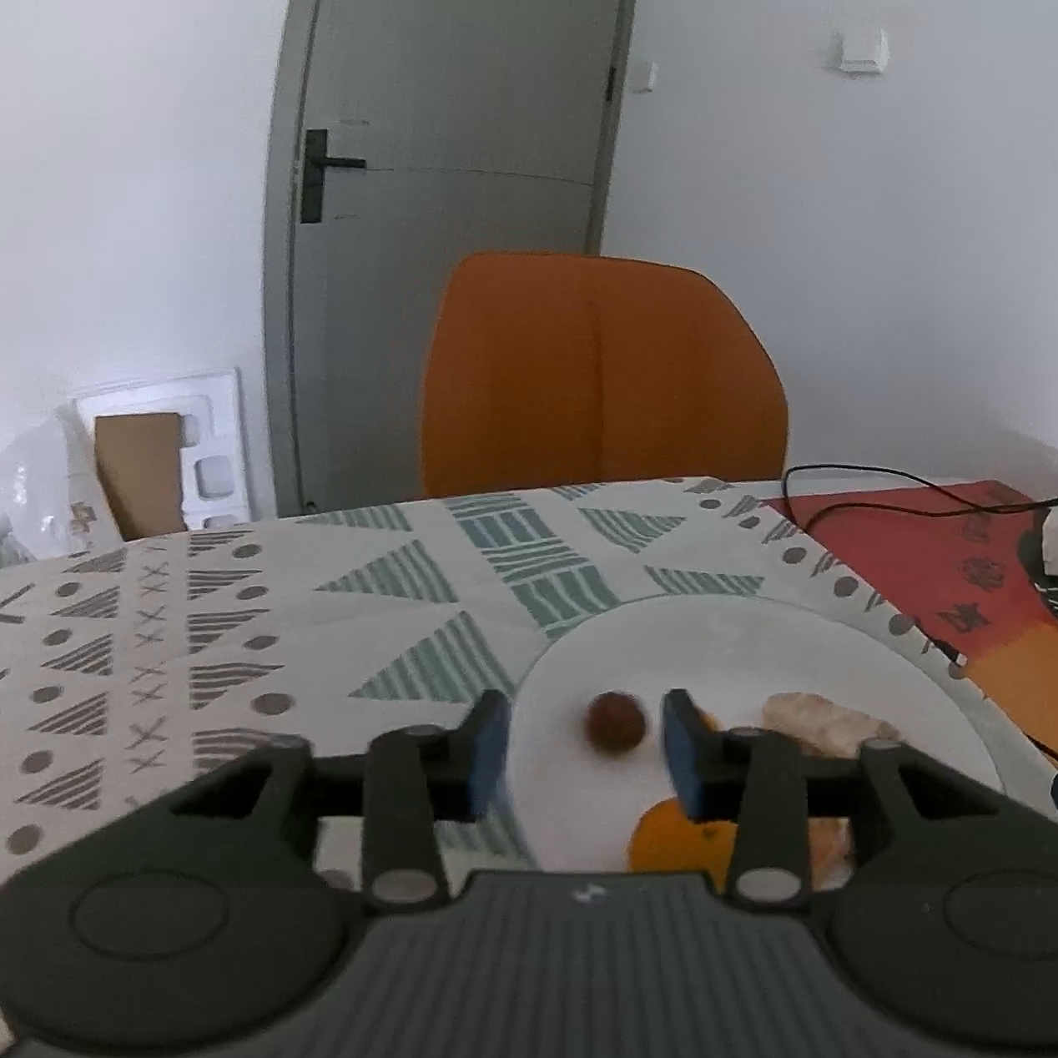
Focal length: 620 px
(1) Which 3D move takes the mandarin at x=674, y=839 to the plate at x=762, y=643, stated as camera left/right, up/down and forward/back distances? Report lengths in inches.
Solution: right 2.2 inches, up 1.9 inches and forward 4.3 inches
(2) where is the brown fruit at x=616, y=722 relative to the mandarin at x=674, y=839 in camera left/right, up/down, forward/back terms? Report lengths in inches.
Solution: left 0.7 inches, up 1.0 inches and forward 2.3 inches
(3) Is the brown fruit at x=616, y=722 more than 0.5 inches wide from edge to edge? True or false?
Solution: true
